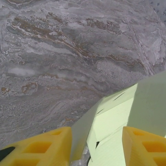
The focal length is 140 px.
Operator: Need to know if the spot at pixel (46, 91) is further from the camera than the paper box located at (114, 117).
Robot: No
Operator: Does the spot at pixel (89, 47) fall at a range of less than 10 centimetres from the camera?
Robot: No
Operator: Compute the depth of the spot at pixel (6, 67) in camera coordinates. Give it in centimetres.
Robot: Around 19 centimetres
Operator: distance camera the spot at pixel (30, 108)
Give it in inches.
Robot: Around 7 inches
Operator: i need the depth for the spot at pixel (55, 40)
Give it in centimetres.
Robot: Around 25 centimetres
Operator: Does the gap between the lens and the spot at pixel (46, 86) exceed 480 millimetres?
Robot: No
